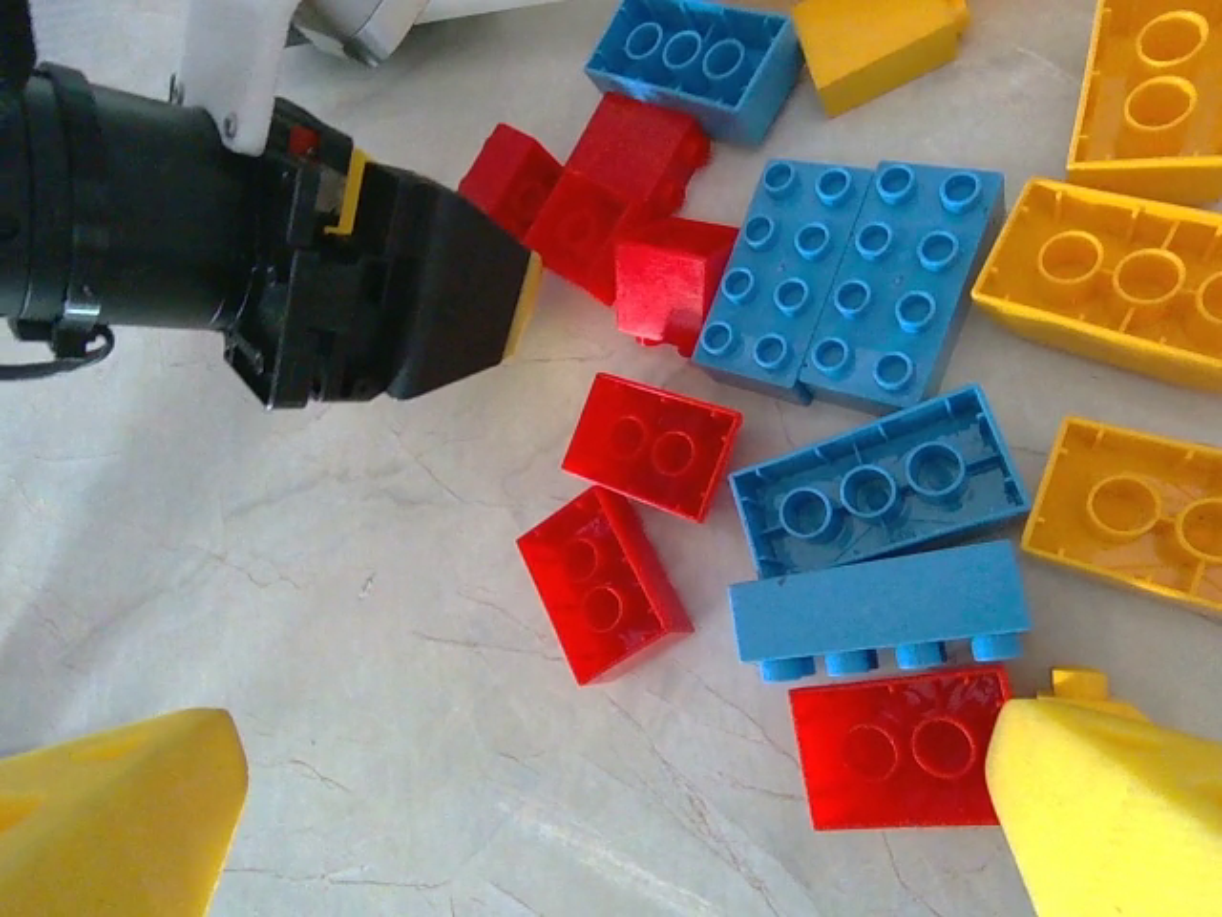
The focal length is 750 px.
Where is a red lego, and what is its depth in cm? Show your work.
Location: (608, 597)
Edge pixels: (561, 509), (639, 660)
Apparent size = √((639 - 561)² + (660 - 509)²) = 170 px
Actual size ≈ 4.9 cm
Distance = focal length × actual size / apparent size = 750 × 4.9 / 170 = 21.6 cm
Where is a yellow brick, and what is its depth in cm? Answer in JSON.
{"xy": [867, 48], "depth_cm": 21.2}
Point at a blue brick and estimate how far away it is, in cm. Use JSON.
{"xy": [927, 472], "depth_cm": 18.4}
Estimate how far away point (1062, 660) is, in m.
0.175
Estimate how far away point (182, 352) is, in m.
0.375
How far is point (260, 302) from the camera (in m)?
0.190
